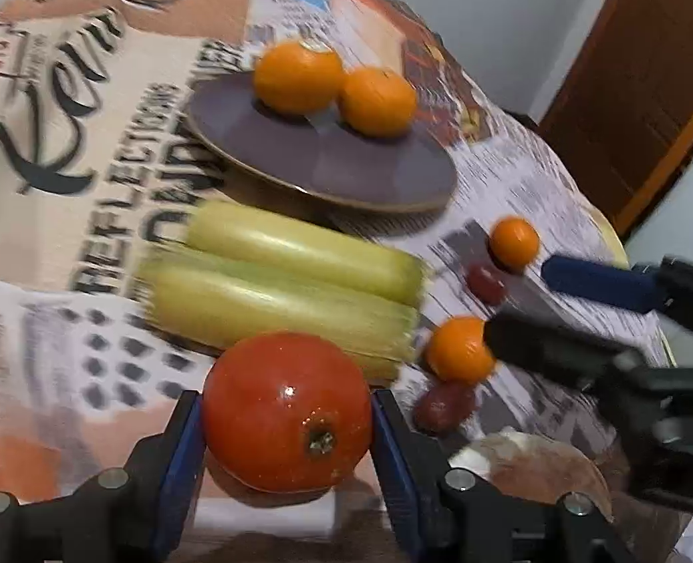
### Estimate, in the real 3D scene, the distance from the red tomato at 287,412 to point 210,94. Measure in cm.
The estimated distance from point 210,94 to the red tomato at 287,412 is 24.4 cm.

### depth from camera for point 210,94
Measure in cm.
Point 210,94 has a depth from the camera of 25.7 cm.

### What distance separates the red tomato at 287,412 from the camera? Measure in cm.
From the viewpoint of this photo, the red tomato at 287,412 is 9.5 cm away.

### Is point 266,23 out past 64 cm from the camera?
no

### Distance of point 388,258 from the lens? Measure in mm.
Point 388,258 is at a depth of 186 mm.

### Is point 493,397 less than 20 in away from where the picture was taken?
yes

